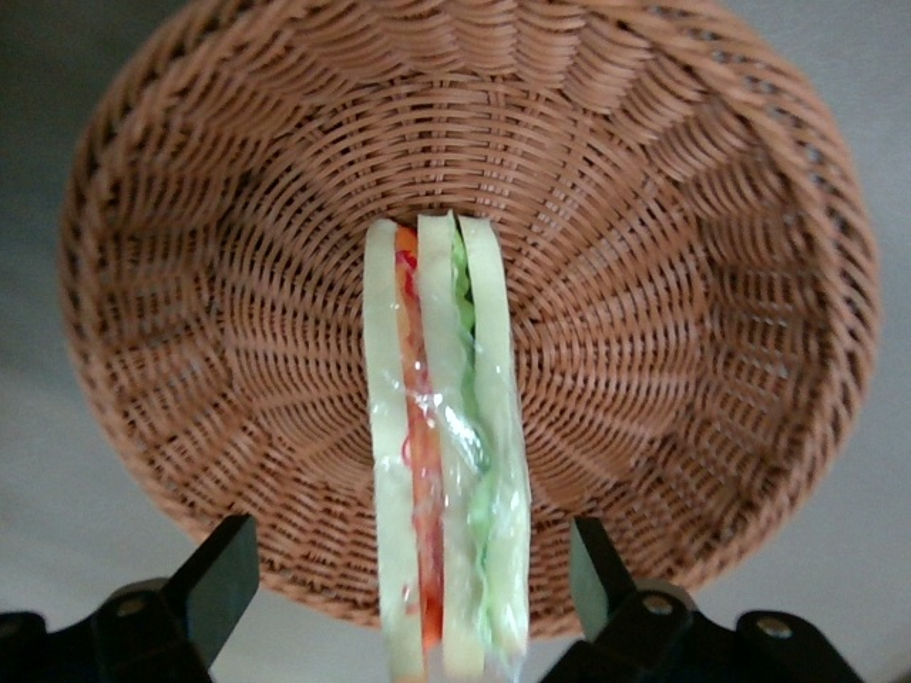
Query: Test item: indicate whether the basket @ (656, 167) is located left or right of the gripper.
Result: right
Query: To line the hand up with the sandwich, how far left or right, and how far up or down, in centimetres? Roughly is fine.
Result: 1 centimeter right, 1 centimeter up
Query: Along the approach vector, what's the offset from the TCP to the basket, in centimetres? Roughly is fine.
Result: about 6 centimeters
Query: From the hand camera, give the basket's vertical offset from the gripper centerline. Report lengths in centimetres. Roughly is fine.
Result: 11 centimeters up
